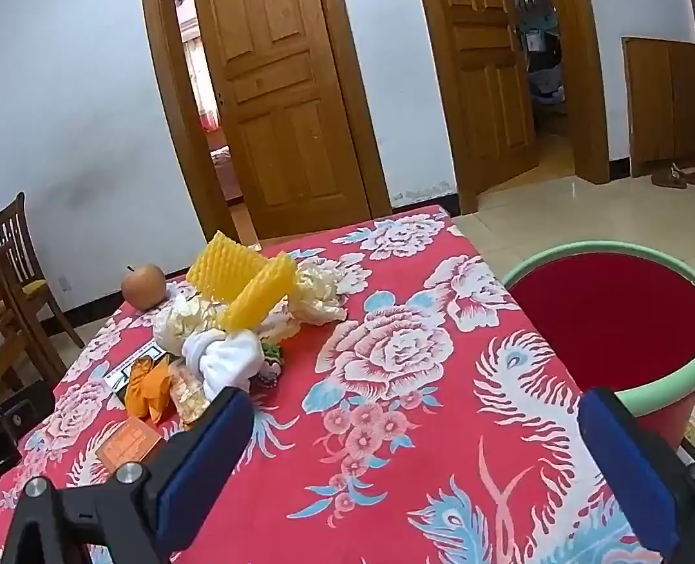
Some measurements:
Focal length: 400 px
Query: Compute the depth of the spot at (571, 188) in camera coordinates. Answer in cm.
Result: It's roughly 197.4 cm from the lens.
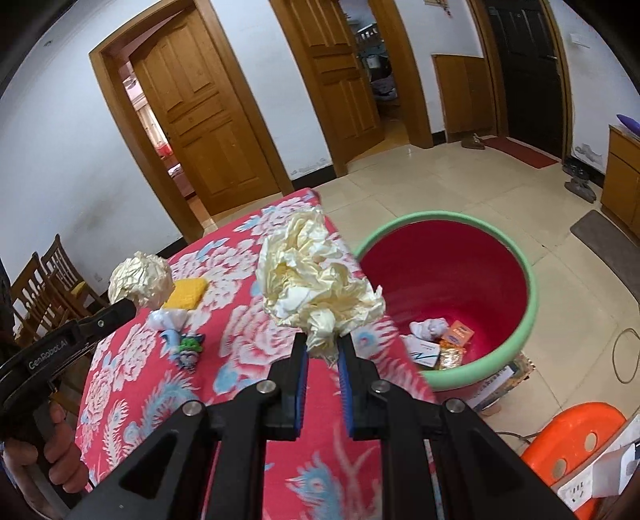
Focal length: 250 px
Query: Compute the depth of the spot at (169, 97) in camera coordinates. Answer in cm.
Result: It's roughly 131.8 cm from the lens.
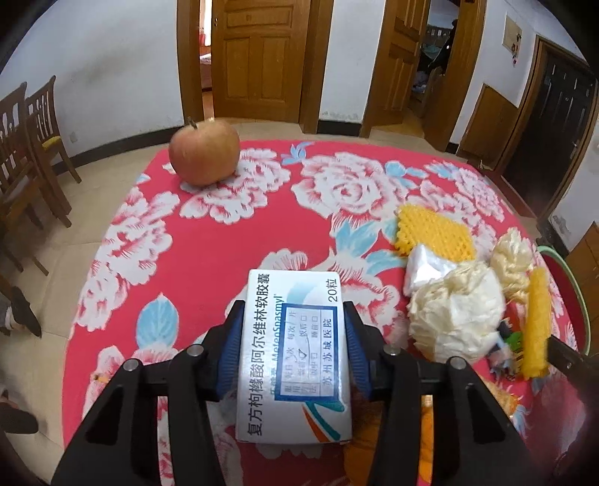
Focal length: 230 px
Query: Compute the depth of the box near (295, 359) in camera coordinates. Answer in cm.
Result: It's roughly 9.3 cm from the lens.
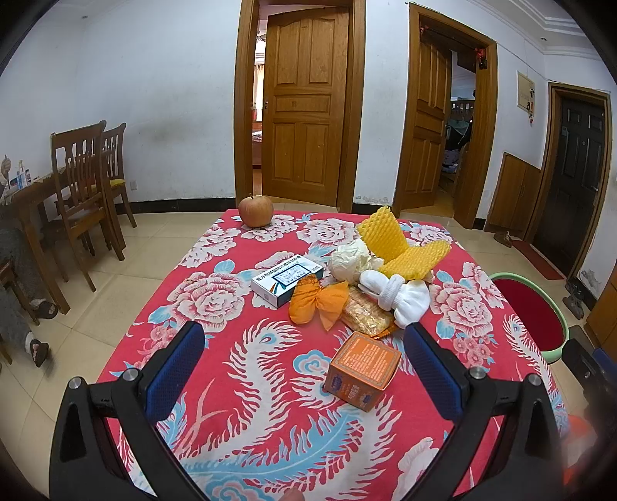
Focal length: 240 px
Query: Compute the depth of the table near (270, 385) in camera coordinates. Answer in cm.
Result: It's roughly 18.9 cm from the lens.
